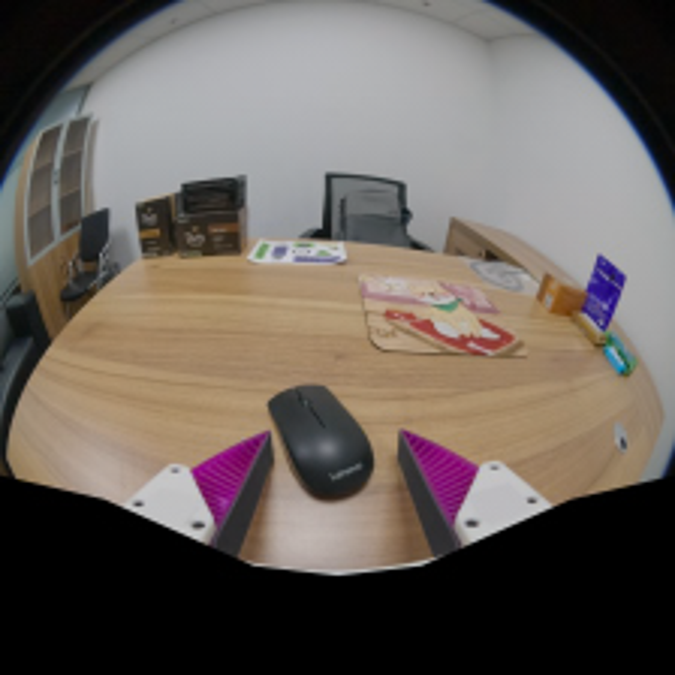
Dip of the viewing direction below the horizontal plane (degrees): 38 degrees
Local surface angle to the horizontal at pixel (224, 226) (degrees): 87 degrees
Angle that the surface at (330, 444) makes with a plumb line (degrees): 85 degrees
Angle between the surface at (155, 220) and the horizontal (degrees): 90 degrees
